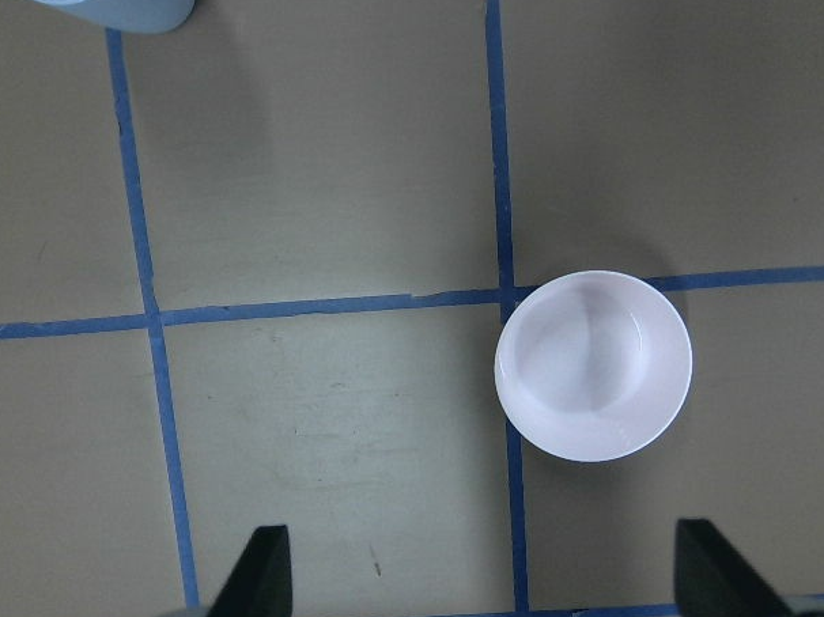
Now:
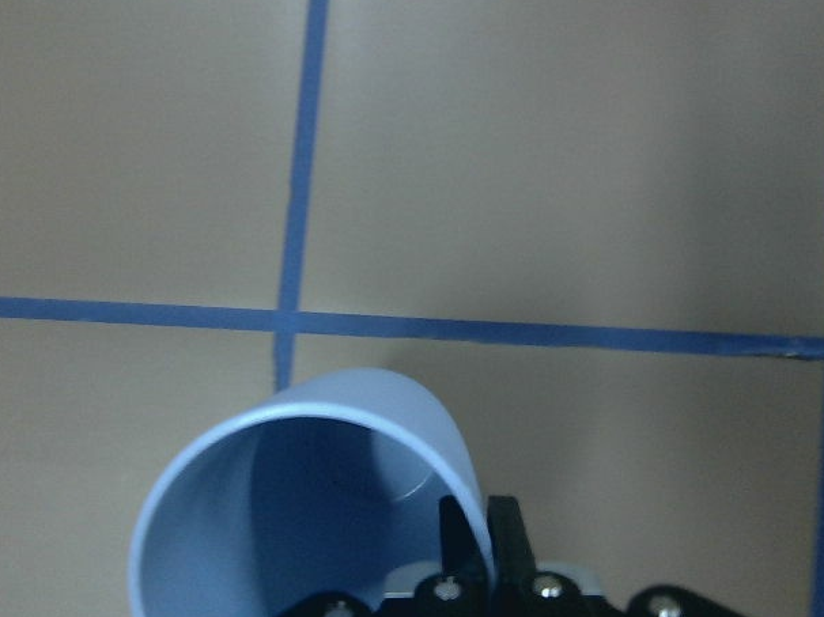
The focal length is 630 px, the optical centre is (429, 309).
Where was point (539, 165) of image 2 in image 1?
out of view
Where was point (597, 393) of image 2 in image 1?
out of view
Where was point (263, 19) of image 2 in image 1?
out of view
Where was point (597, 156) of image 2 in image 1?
out of view
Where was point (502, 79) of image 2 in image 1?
out of view
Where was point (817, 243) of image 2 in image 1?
out of view
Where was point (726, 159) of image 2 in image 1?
out of view
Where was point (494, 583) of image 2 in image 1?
on the gripper
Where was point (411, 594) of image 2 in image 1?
on the gripper
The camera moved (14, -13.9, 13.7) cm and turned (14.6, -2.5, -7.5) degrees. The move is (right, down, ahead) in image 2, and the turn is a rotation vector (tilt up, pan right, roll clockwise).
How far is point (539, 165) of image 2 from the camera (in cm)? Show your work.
In image 1: out of view, so can't triangulate
Depth ≈ 28.7 cm
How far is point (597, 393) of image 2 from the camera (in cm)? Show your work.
In image 1: out of view, so can't triangulate
Depth ≈ 27.7 cm
